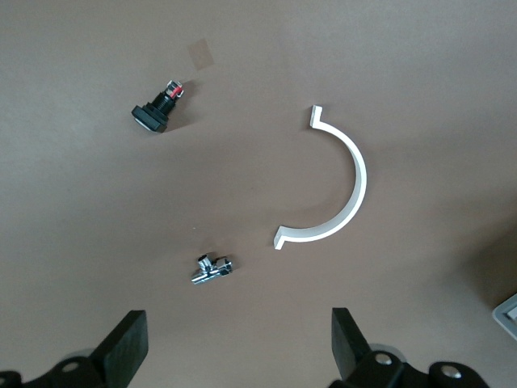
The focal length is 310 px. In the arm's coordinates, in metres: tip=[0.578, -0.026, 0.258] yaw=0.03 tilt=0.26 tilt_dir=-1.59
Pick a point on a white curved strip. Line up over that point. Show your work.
White curved strip: at (360, 179)
Where the gripper would land: (255, 176)
Offset right in the picture ≈ 0.134 m
Offset up in the picture ≈ -0.003 m
Picture right, in the arm's axes = (cos(yaw), sin(yaw)) = (cos(0.03), sin(0.03)) = (1.000, 0.030)
Picture up, in the arm's axes = (-sin(yaw), cos(yaw)) = (-0.030, 1.000)
Move = offset right * picture right + offset up * picture up = 0.134 * (1.000, 0.030) + (-0.003) * (-0.030, 1.000) = (0.134, 0.001) m
Target = tip + move = (0.578, -0.026) + (0.134, 0.001) = (0.712, -0.025) m
Distance to move = sqrt(0.134^2 + 0.001^2) = 0.134 m
Lined up before moving (within 0.02 m)? 0.134 >= 0.02, so no
